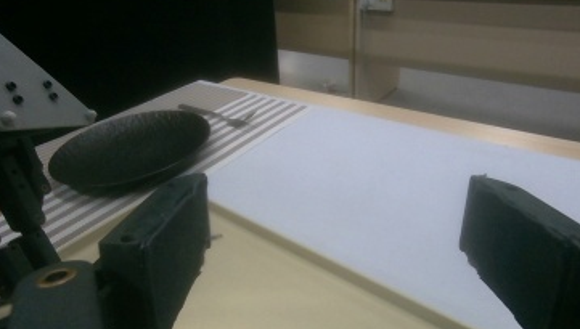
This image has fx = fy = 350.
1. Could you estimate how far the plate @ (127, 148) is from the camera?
around 51.8 cm
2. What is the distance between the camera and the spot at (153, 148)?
around 51.7 cm
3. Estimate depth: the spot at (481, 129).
around 51.8 cm
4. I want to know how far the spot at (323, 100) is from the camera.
around 64.5 cm
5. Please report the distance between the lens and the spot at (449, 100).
around 162.7 cm
